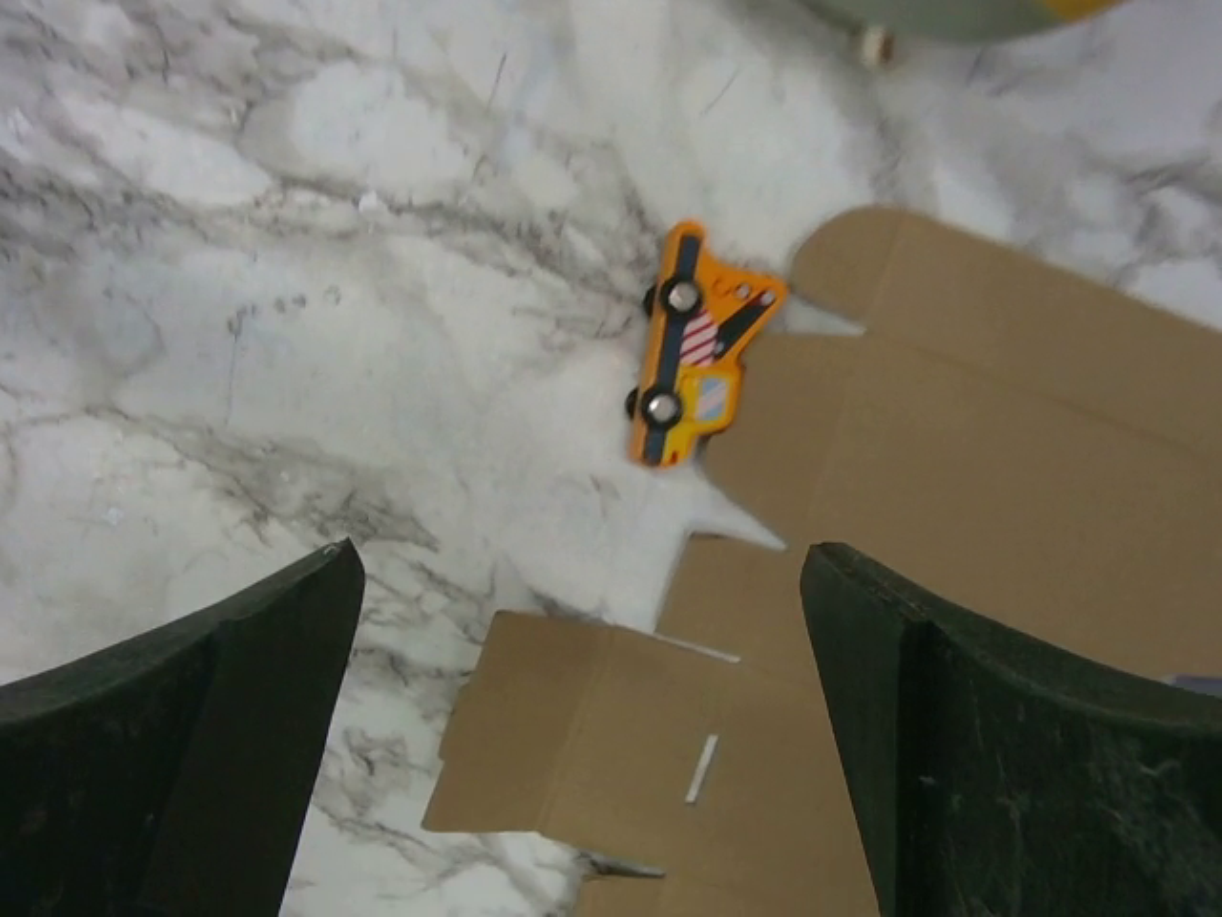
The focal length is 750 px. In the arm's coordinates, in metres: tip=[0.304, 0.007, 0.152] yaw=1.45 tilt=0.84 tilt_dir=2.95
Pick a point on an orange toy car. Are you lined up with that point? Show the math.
Orange toy car: at (707, 306)
Spot straight below the gripper: (562, 492)
Offset right in the image ~ 0.052 m
Offset up in the image ~ 0.068 m
Image right, in the arm's axes = (cos(yaw), sin(yaw)) = (cos(1.45), sin(1.45)) = (0.121, 0.993)
Image up, in the arm's axes = (-sin(yaw), cos(yaw)) = (-0.993, 0.121)
Move = offset right * image right + offset up * image up = 0.052 * (0.121, 0.993) + 0.068 * (-0.993, 0.121) = (-0.061, 0.060) m
Goal = tip + move = (0.304, 0.007) + (-0.061, 0.060) = (0.243, 0.067) m
Distance to move = sqrt((-0.061)**2 + 0.060**2) = 0.086 m
Lined up (within 0.02 m)? 0.086 >= 0.02, so no
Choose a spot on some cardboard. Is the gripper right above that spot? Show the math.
Cardboard: at (1012, 440)
Spot straight below the gripper: (562, 492)
Offset right in the image ~ 0.181 m
Offset up in the image ~ 0.018 m
Image right, in the arm's axes = (cos(yaw), sin(yaw)) = (cos(1.45), sin(1.45)) = (0.121, 0.993)
Image up, in the arm's axes = (-sin(yaw), cos(yaw)) = (-0.993, 0.121)
Move = offset right * image right + offset up * image up = 0.181 * (0.121, 0.993) + 0.018 * (-0.993, 0.121) = (0.004, 0.182) m
Goal = tip + move = (0.304, 0.007) + (0.004, 0.182) = (0.308, 0.189) m
Distance to move = sqrt(0.004**2 + 0.182**2) = 0.182 m
Lined up (within 0.02 m)? 0.182 >= 0.02, so no
